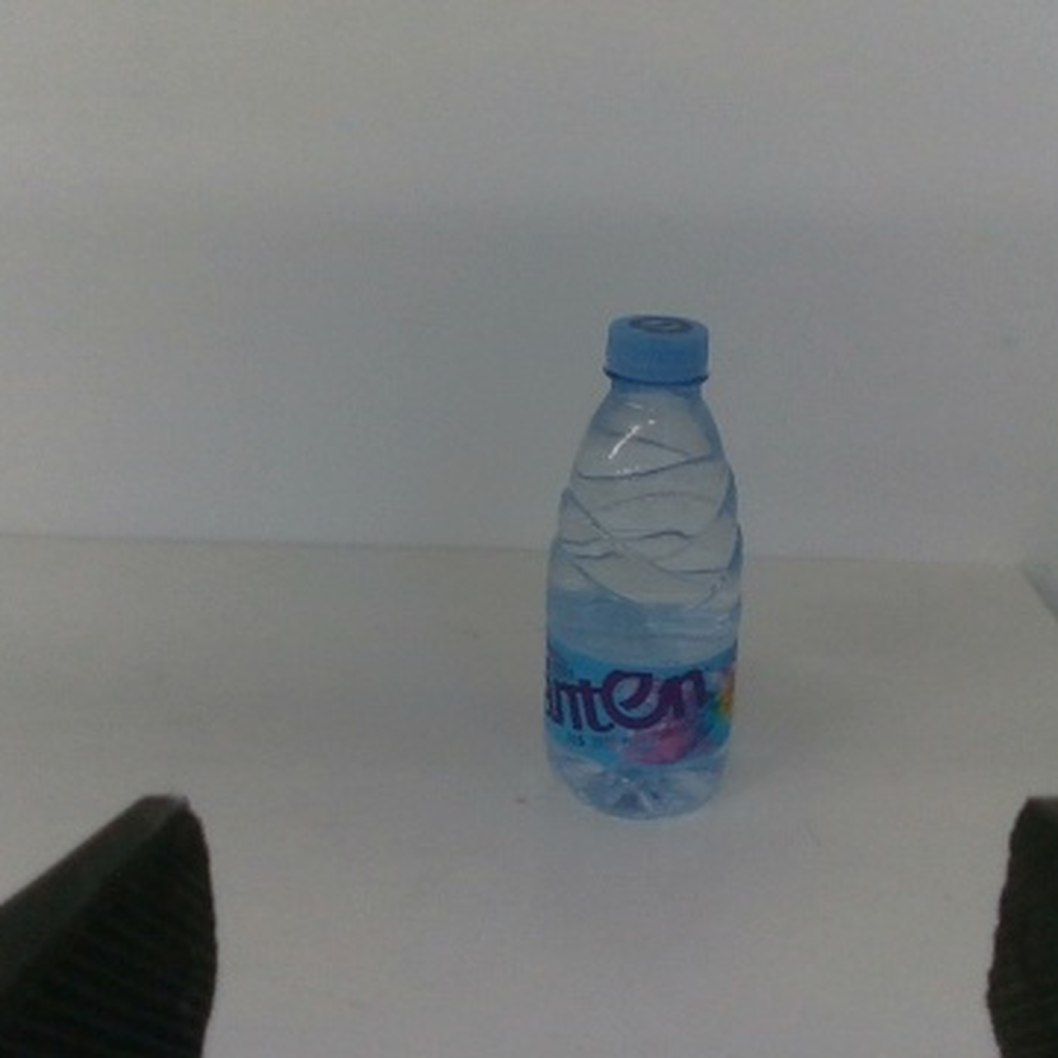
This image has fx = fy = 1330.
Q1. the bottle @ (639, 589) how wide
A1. That'd be about 65 millimeters.

